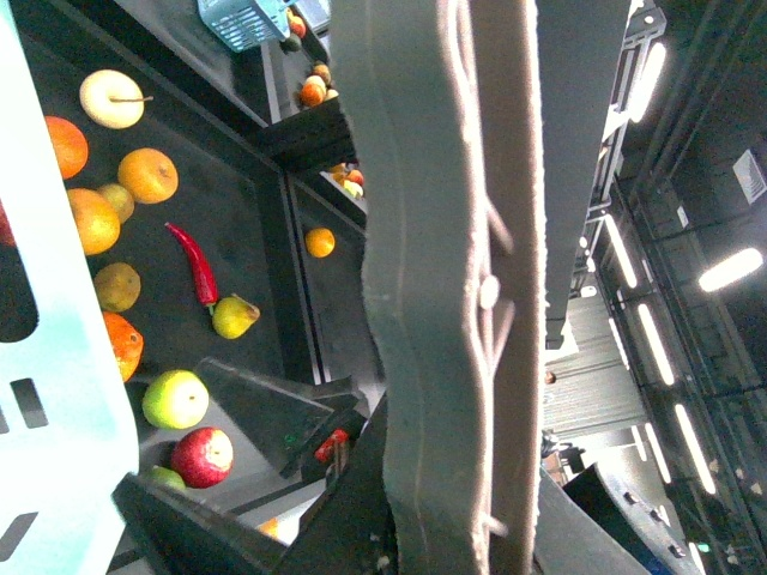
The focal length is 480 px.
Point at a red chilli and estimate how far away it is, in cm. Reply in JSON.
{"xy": [206, 286], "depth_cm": 73.4}
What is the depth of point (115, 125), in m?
0.659
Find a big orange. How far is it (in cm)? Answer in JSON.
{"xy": [97, 221], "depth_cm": 56.6}
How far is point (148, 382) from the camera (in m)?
0.594
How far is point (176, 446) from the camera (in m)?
0.584
